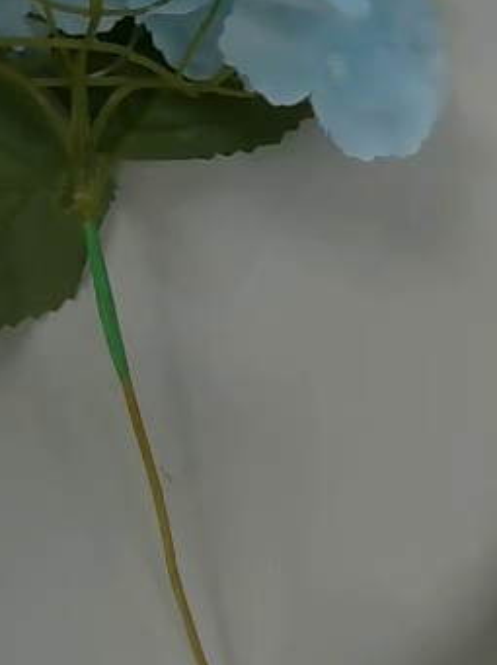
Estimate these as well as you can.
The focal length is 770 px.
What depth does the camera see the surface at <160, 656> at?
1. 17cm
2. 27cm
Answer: 2
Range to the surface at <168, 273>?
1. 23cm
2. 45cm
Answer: 1
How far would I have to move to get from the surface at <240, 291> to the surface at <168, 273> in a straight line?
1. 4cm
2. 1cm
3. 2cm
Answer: 3
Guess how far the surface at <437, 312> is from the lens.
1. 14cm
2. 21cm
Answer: 2
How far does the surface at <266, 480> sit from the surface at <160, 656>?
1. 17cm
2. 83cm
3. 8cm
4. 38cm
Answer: 3
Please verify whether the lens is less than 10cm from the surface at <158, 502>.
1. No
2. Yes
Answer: 1
